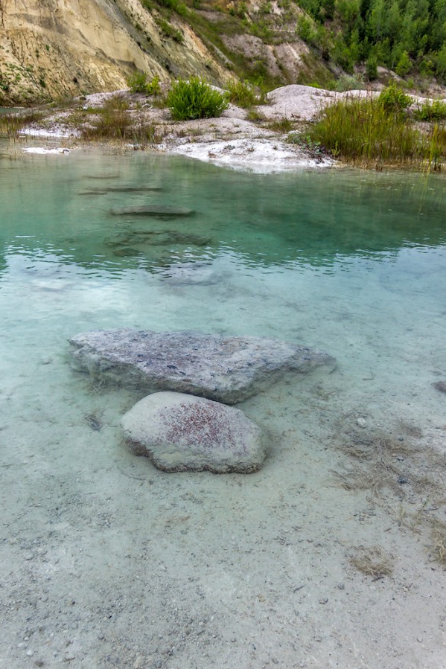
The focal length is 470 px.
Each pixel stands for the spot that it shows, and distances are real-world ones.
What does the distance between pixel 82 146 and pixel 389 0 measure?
157 feet

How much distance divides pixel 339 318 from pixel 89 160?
829 centimetres

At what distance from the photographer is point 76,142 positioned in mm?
12576

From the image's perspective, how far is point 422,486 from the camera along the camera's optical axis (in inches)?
65.8

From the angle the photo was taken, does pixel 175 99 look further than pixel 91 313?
Yes

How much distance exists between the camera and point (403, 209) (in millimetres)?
6275

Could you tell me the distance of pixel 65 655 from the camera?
1.11 metres

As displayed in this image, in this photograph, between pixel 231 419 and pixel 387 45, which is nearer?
pixel 231 419

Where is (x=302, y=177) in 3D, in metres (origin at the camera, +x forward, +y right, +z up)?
(8.59, 1.44, 2.84)

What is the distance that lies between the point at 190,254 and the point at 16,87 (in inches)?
891

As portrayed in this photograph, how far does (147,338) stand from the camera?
247 centimetres

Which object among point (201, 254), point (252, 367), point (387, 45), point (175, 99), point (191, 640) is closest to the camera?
point (191, 640)

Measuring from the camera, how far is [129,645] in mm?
1139

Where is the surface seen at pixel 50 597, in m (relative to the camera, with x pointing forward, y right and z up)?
(1.25, -0.46, -0.71)

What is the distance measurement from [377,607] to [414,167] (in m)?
10.4

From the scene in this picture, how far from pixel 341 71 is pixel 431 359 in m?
45.6

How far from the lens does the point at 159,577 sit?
1.32 m

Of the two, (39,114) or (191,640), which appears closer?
(191,640)

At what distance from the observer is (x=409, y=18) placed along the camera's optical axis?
43.2 m

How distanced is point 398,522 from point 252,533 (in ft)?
1.57

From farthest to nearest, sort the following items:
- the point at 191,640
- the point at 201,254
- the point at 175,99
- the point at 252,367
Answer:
the point at 175,99 → the point at 201,254 → the point at 252,367 → the point at 191,640

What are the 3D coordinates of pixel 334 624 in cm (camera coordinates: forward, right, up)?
(120, 29, -74)

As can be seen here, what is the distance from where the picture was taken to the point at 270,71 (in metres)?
36.7
